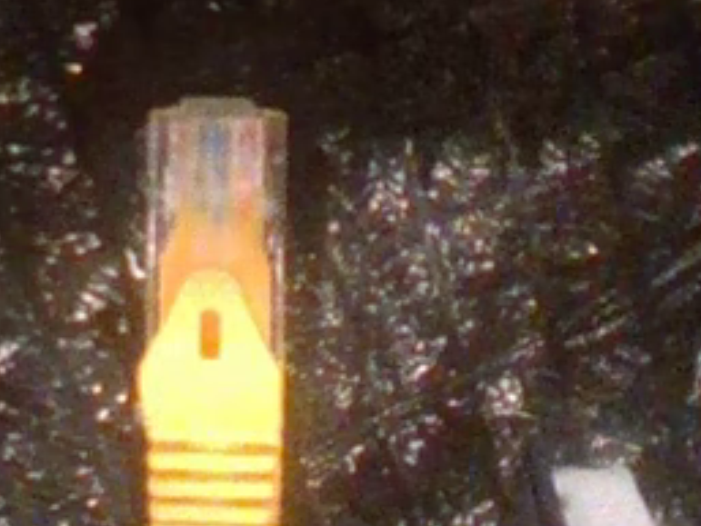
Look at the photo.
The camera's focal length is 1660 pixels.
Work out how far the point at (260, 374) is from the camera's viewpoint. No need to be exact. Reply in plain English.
The range from the camera to the point at (260, 374) is 14 centimetres.
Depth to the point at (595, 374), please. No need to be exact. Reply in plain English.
The camera depth at the point at (595, 374) is 16 centimetres.
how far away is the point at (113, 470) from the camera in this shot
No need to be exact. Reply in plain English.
The z-distance from the camera to the point at (113, 470) is 16 centimetres.
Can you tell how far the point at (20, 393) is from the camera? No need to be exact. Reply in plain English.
The range from the camera to the point at (20, 393) is 15 centimetres.
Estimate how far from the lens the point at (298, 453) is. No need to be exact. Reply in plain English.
The camera depth at the point at (298, 453) is 16 centimetres.
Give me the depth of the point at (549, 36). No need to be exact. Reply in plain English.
The z-distance from the camera to the point at (549, 36) is 15 centimetres.
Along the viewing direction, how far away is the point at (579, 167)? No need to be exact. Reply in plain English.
The depth of the point at (579, 167) is 15 centimetres.
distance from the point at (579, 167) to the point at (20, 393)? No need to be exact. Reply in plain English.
Between the point at (579, 167) and the point at (20, 393), the distance is 5 centimetres.
